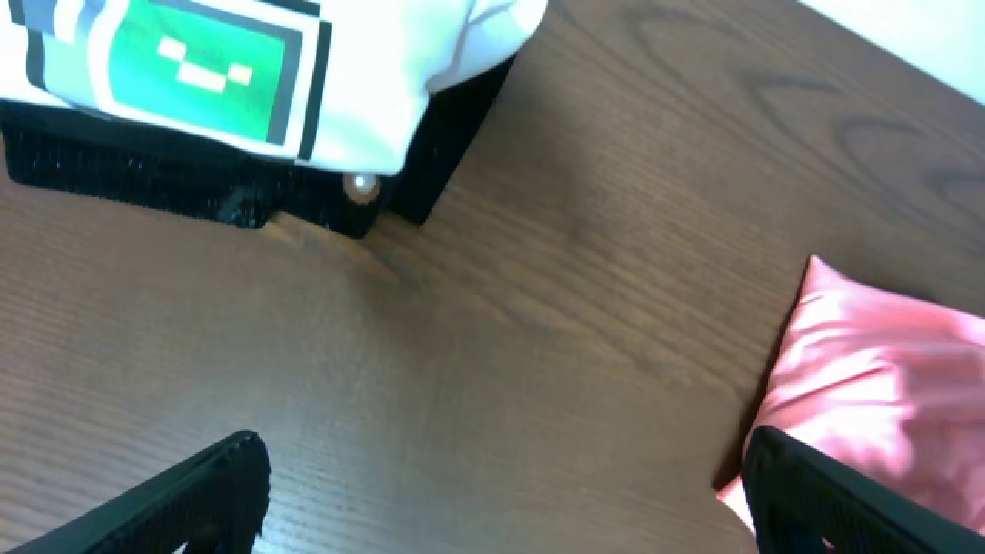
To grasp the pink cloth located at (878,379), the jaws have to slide right.
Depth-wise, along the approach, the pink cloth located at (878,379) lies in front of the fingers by 22.3 centimetres.
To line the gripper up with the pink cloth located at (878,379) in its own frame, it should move 28.0 centimetres right and 15.4 centimetres down.
